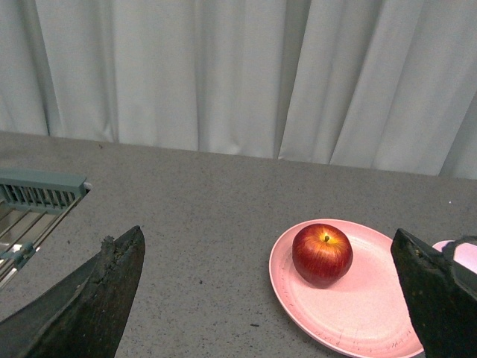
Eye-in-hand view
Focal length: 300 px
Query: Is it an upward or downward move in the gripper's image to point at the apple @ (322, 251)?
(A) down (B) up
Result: A
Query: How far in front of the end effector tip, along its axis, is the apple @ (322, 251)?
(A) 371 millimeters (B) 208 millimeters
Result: B
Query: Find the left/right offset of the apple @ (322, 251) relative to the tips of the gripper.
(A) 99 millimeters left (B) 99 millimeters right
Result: B
